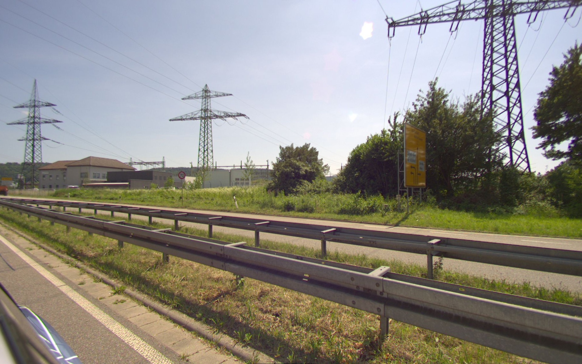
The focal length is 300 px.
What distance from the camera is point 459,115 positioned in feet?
68.0

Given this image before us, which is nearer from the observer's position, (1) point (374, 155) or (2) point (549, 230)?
(2) point (549, 230)

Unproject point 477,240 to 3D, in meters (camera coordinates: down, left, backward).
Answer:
(1.94, -6.43, -10.16)

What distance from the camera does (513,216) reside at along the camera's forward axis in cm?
1643

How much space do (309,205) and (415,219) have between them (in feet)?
22.8

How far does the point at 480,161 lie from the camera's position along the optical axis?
21.3 meters

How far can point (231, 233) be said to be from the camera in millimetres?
11163

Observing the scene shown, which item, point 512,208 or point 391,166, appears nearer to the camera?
point 512,208

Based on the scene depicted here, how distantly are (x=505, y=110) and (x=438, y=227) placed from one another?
59.5 feet

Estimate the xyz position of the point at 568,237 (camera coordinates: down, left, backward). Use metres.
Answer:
(2.07, -10.59, -11.34)

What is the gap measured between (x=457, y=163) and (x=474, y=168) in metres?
1.63

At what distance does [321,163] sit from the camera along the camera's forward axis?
35603 millimetres

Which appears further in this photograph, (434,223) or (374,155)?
(374,155)

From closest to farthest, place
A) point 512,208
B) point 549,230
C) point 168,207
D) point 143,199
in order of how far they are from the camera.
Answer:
point 549,230 → point 512,208 → point 168,207 → point 143,199

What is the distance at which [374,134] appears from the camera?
2514cm

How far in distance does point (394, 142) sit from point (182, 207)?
19787 mm

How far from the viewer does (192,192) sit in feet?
129

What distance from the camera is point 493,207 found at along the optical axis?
18.6 m

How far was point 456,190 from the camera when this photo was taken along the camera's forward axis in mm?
23861

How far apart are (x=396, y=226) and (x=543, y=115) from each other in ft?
51.4

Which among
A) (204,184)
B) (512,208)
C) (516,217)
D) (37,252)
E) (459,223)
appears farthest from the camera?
(204,184)

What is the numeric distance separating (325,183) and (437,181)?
32.8ft

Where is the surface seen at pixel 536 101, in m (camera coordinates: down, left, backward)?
(-5.78, -18.78, -22.67)
